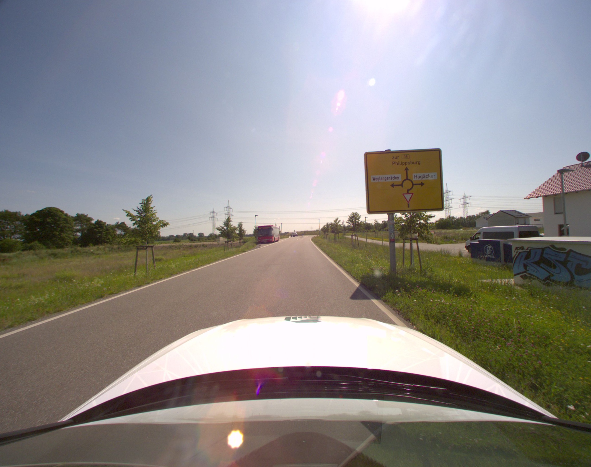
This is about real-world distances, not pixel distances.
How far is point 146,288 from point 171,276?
6.86 feet

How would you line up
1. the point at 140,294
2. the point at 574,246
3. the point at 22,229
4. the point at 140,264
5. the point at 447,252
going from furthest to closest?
the point at 22,229 → the point at 140,264 → the point at 447,252 → the point at 574,246 → the point at 140,294

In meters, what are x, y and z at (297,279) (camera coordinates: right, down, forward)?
(-0.07, 1.54, 7.24)

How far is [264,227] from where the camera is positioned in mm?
37450

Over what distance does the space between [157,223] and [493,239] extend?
18525 mm

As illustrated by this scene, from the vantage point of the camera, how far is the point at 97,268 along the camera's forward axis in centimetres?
2691

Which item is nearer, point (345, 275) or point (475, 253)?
point (345, 275)

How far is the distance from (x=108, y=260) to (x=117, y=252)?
103 ft

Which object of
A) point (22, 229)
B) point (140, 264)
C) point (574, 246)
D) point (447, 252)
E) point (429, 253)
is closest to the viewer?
point (574, 246)

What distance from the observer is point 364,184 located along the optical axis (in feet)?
28.8

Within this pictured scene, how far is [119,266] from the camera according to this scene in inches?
1079

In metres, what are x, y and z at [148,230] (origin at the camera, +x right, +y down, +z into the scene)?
(-7.49, -0.10, 10.97)

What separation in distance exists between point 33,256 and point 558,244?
68439 millimetres

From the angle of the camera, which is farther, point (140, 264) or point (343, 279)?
point (140, 264)

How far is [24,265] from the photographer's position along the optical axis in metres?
35.5

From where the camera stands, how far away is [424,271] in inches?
399

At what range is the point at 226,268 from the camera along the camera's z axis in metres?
9.96

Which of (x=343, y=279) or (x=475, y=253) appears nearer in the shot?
(x=343, y=279)

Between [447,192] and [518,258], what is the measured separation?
399 centimetres

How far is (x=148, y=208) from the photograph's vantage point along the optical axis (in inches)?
431

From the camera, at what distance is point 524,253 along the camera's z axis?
8.62 m

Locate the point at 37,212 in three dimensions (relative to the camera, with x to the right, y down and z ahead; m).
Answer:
(-74.94, -5.60, 63.30)

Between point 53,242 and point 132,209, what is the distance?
82796 mm
